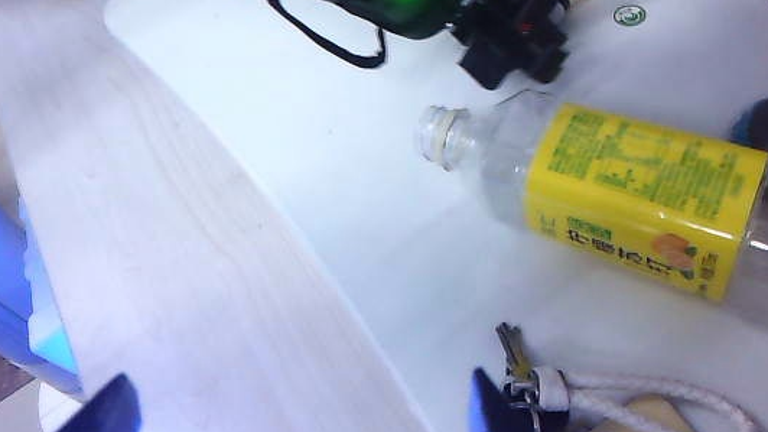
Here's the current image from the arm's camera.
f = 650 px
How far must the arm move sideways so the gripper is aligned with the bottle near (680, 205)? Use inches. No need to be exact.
5 in right to line up with the bottle near (680, 205).
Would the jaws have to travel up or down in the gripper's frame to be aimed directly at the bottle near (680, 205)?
In the end effector's frame, pointing straight at the bottle near (680, 205) requires the gripper to move down.
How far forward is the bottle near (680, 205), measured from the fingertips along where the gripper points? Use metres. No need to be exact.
0.14 m ahead.
